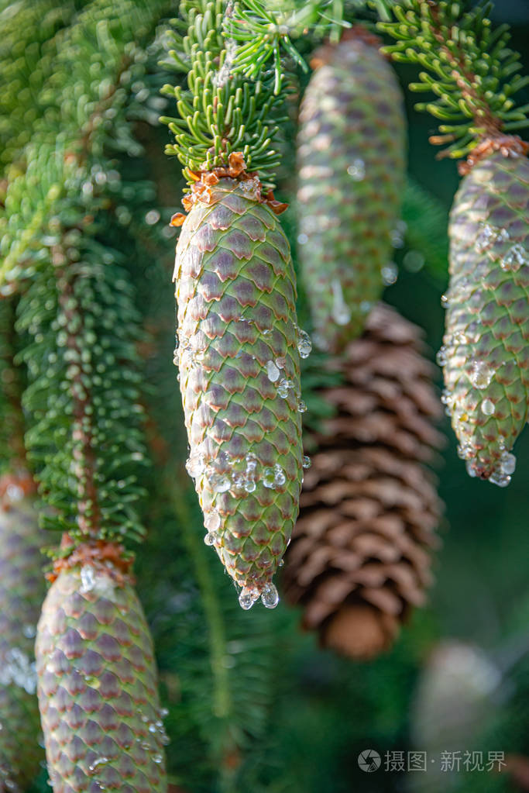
Quick check: width of the unripe spruce cone at (241, 377)? Give it in m.
Probably around 0.026 meters.
Tell me if the brown pine cone at (369, 493) is wider than 0.02 meters.
Yes.
How far does the unripe spruce cone at (241, 377) sit from the brown pine cone at (369, 493)? Give it in m.
0.179 meters or so.
Compare the unripe spruce cone at (241, 377) with the brown pine cone at (369, 493): which one is closer to the camera?
Closer: the unripe spruce cone
